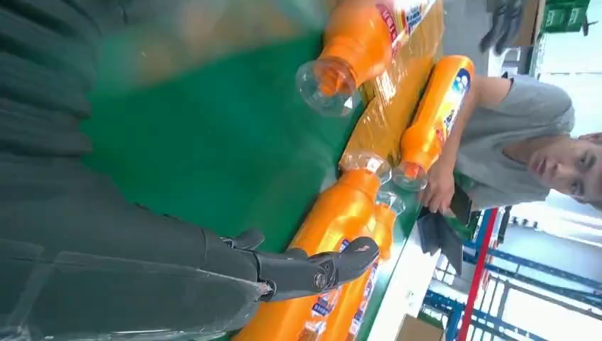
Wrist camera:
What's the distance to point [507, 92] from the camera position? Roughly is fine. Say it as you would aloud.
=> thirty inches
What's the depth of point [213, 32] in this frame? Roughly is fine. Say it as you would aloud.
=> nine inches
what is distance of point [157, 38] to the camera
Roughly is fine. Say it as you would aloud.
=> eight inches
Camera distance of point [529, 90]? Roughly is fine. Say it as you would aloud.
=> twenty-nine inches
